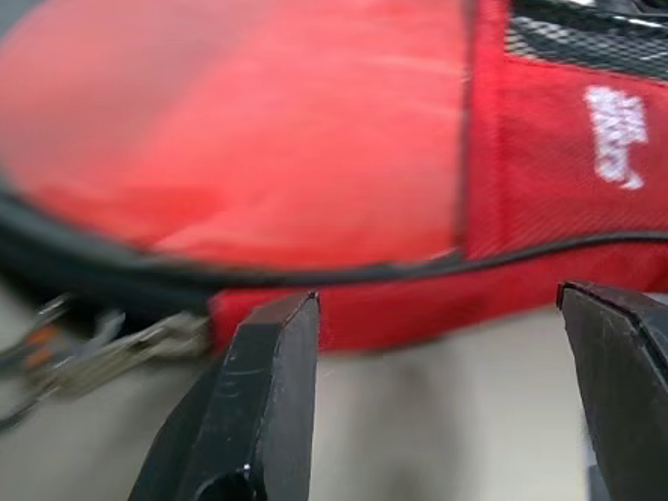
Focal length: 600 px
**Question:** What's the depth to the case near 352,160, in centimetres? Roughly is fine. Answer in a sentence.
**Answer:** The camera sees the case near 352,160 at a depth of 15 centimetres.

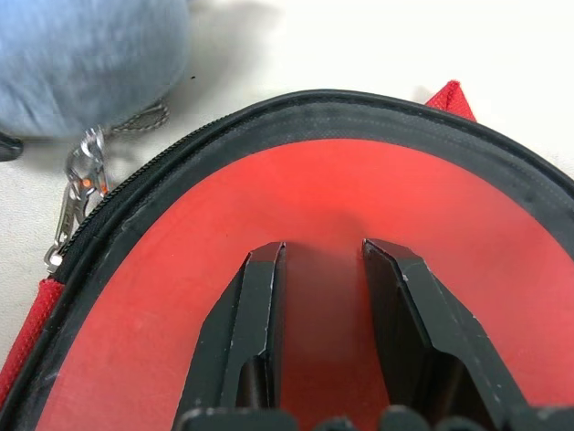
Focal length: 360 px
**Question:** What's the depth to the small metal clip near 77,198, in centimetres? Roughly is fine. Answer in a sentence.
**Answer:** The camera sees the small metal clip near 77,198 at a depth of 11 centimetres.

